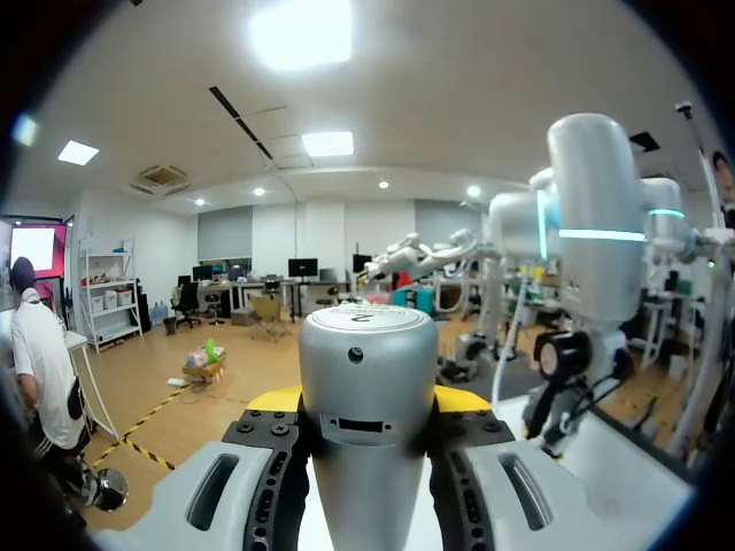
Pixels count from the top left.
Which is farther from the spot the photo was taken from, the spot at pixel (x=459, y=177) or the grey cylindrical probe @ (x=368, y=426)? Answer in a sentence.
Looking at the spot at pixel (x=459, y=177) and the grey cylindrical probe @ (x=368, y=426), the one further back is the spot at pixel (x=459, y=177).
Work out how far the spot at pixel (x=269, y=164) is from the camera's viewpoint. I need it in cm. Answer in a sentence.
The distance from the camera to the spot at pixel (x=269, y=164) is 314.0 centimetres.
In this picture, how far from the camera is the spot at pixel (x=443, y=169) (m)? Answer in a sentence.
The spot at pixel (x=443, y=169) lies at roughly 3.566 metres from the camera.
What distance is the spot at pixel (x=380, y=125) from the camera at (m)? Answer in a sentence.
The camera sees the spot at pixel (x=380, y=125) at a depth of 2.348 metres.
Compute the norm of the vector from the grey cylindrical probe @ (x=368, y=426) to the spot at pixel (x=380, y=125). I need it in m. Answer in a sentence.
The grey cylindrical probe @ (x=368, y=426) and the spot at pixel (x=380, y=125) sit about 2.934 metres from each other.
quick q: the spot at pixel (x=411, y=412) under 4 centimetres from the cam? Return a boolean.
False
